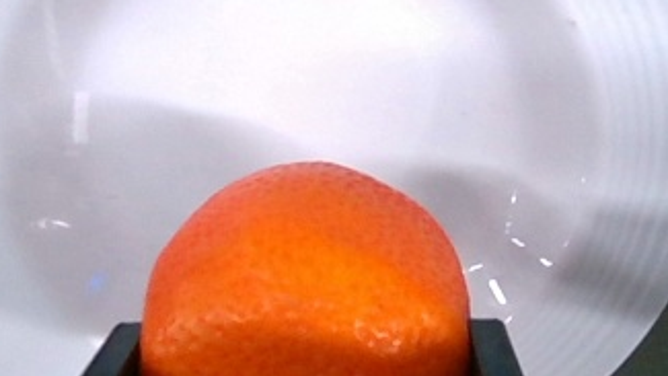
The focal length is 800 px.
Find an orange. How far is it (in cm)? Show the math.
Pixel: (307, 317)
Edges: (142, 354), (467, 354)
Apparent size = 467 - 142 = 325 px
Real size: about 5.7 cm
Depth = focal length * real size / apparent size = 800 * 5.7 / 325 = 14.0 cm
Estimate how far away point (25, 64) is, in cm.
20.9
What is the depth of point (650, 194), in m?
0.224
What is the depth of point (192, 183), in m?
0.237
